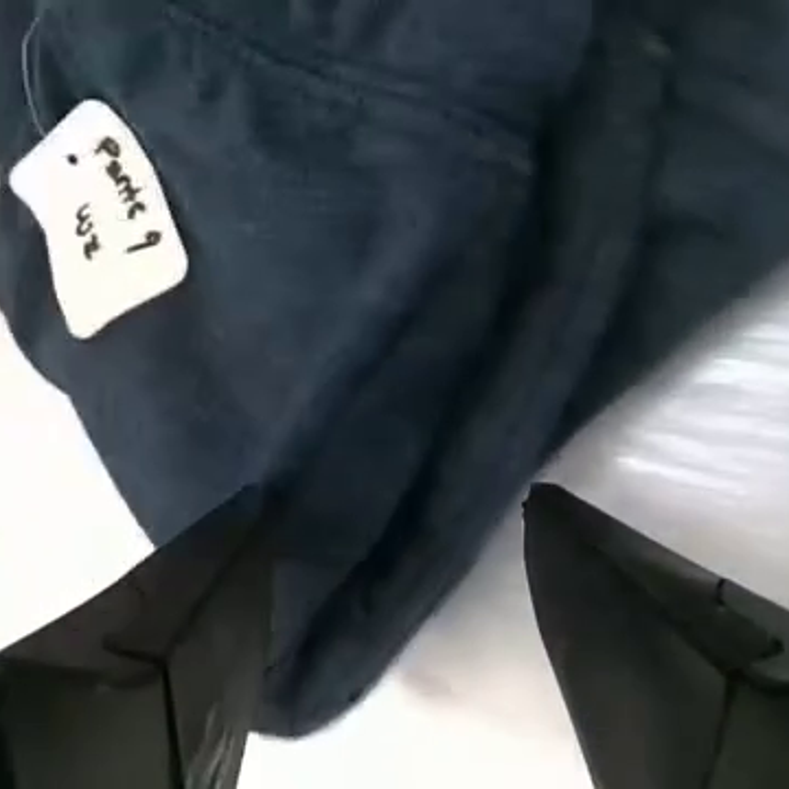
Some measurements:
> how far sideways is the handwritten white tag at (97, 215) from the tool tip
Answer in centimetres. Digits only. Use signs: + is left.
6.5
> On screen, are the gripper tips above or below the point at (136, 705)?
above
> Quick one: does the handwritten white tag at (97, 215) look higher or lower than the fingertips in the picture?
higher
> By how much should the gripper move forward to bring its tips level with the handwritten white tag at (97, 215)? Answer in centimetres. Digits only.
7.4
